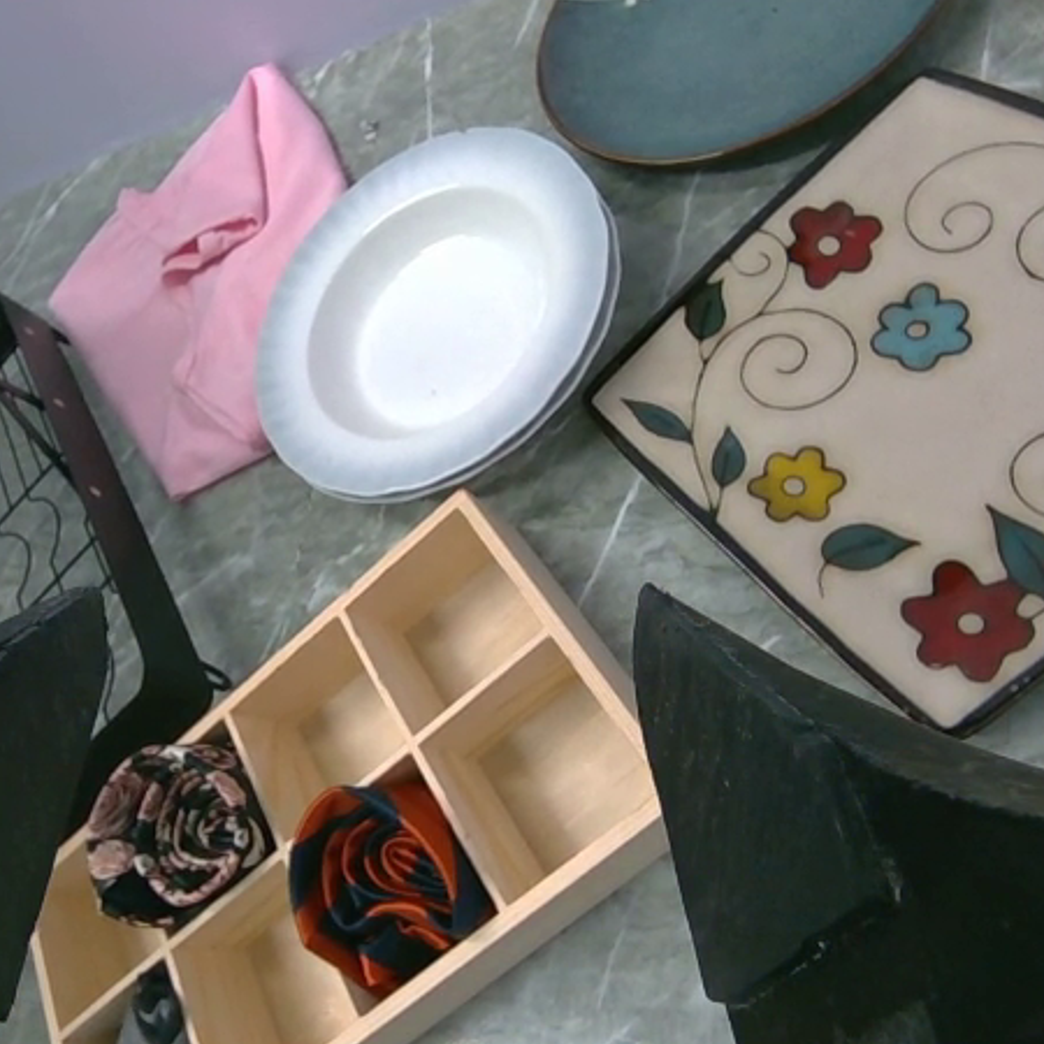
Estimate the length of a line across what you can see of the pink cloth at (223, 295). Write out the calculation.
True size ≈ 22.5 cm
Edge pixels: (111, 402), (344, 182)
Size in the image = √((344 − 111)² + (402 − 182)²) = 320 px
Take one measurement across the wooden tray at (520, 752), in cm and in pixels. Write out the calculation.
True size ≈ 16.6 cm
Edge pixels: (213, 713), (467, 999)
Size in the image = √((467 − 213)² + (999 − 713)²) = 383 px
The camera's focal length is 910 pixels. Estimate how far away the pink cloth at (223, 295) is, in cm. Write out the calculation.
Depth = focal length × true size ÷ size in the image = 910 × 22.5 ÷ 320 = 64.0 cm
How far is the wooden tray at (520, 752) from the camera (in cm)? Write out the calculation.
Depth = focal length × true size ÷ size in the image = 910 × 16.6 ÷ 383 = 39.4 cm
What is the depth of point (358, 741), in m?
0.444
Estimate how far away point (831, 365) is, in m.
0.379
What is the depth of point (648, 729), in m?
0.137
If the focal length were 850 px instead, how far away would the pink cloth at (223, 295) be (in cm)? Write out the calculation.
Depth = focal length × true size ÷ size in the image = 850 × 22.5 ÷ 320 = 59.8 cm
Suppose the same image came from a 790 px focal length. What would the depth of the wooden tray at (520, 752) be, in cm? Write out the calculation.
Depth = focal length × true size ÷ size in the image = 790 × 16.6 ÷ 383 = 34.2 cm
